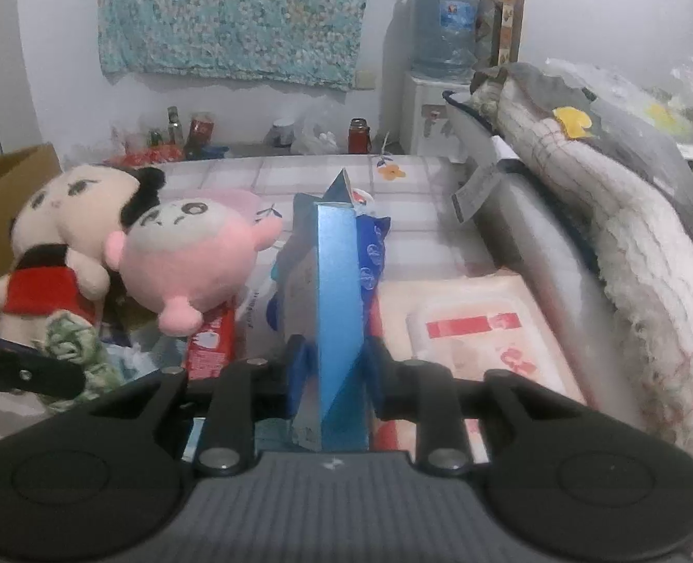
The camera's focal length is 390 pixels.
1. Depth comparison between the point at column 628, row 331 and the point at column 503, row 346: which is farther?
point at column 503, row 346
2. Judge whether the point at column 370, row 277 lies more than 60 centimeters away from the camera.
no
3. Distance, the point at column 271, row 304 to the point at column 329, row 71? (Unit: cm) Just the number.
155.9
4. Which object lies further away from the lens, the point at column 551, row 431 or the point at column 475, row 19?
point at column 475, row 19
